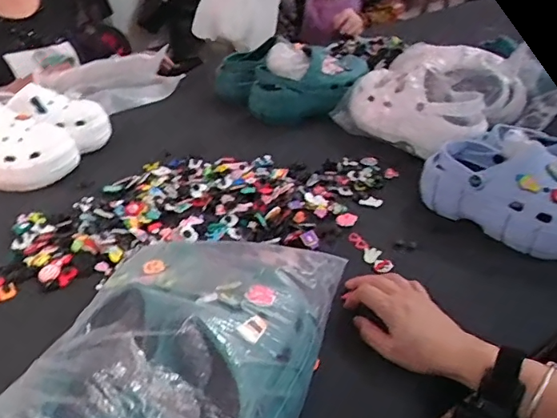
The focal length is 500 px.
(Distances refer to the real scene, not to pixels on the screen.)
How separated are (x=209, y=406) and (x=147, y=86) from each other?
2.956ft

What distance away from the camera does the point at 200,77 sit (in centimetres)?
101.4

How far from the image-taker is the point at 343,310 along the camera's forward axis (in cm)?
57.9

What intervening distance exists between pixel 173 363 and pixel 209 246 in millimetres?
187

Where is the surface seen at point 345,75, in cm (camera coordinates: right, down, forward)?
(13.5, -26.8, 101.4)

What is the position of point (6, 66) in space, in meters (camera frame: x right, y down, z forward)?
(-0.591, -0.310, 1.092)

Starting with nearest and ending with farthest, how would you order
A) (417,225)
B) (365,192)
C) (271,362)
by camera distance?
(271,362) < (417,225) < (365,192)

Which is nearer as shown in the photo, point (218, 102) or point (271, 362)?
point (271, 362)

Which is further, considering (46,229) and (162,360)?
(46,229)

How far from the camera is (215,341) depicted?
411 mm

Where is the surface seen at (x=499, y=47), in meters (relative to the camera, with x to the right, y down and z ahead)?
(0.474, -0.345, 1.078)

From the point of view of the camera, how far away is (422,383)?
0.526 metres

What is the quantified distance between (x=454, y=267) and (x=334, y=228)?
16.5 centimetres

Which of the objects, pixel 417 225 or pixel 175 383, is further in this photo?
pixel 417 225

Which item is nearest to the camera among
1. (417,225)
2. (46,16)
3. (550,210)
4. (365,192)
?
(550,210)

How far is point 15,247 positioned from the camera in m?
0.699

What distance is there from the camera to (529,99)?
906 mm

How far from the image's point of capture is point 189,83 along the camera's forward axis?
1.030 meters

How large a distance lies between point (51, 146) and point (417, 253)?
59.3 centimetres

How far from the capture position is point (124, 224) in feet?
2.350

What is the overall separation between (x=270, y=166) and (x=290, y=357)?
1.492ft

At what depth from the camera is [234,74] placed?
3.326 ft

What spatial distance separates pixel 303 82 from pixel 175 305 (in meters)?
0.641
